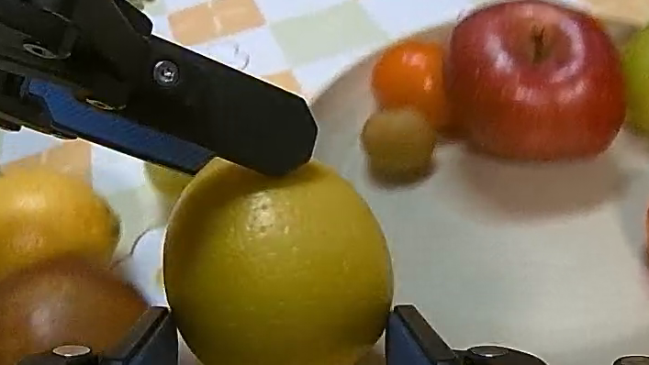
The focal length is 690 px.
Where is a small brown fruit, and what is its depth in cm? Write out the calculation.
Pixel: (398, 142)
Edge pixels: (398, 109), (398, 185)
Apparent size = 185 - 109 = 76 px
Actual size ≈ 3.1 cm
Distance from the camera = focal length * actual size / apparent size = 690 * 3.1 / 76 = 28.1 cm
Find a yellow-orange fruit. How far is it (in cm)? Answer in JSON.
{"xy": [36, 229], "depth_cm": 23.5}
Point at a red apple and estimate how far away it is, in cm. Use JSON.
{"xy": [539, 82], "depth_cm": 21.9}
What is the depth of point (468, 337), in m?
0.209
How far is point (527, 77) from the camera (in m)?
0.221
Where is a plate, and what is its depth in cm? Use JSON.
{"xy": [497, 252], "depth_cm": 23.2}
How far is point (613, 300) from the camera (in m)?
0.204
